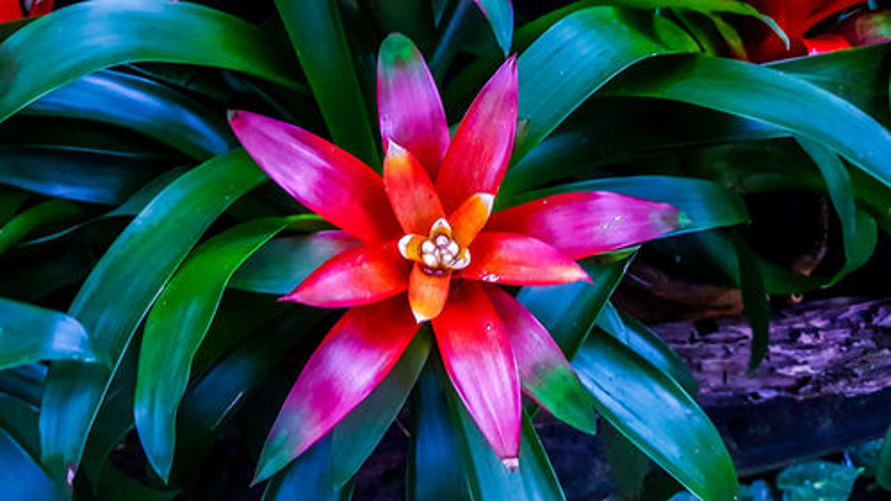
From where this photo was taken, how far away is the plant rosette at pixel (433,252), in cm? Around 47.6 centimeters
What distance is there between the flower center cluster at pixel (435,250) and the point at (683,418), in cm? Around 15.4 centimeters
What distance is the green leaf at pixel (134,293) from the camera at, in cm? Around 49.4 centimeters
